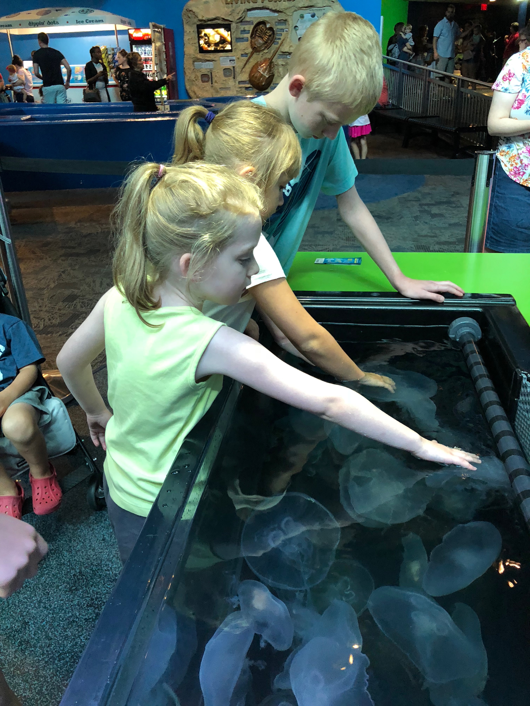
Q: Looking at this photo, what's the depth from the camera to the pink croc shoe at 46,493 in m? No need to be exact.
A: 2.0
